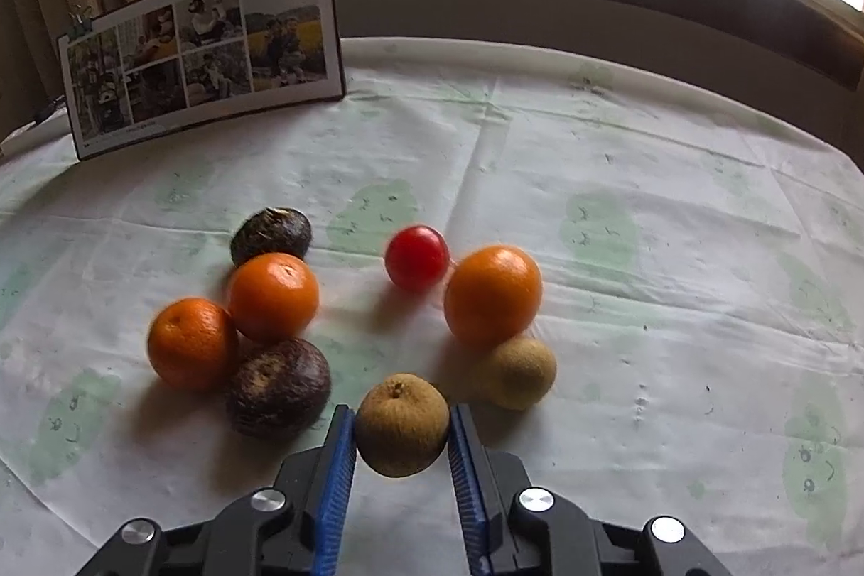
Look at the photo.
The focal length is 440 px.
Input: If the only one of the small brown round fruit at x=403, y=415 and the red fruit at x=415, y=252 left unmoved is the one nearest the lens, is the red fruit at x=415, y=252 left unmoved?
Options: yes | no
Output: no
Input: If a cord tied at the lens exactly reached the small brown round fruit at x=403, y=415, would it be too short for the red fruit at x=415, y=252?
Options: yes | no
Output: yes
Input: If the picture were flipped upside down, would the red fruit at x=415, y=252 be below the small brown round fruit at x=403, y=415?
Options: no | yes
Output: yes
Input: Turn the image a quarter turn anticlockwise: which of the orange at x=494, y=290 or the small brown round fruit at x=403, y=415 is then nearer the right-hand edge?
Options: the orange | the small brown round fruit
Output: the small brown round fruit
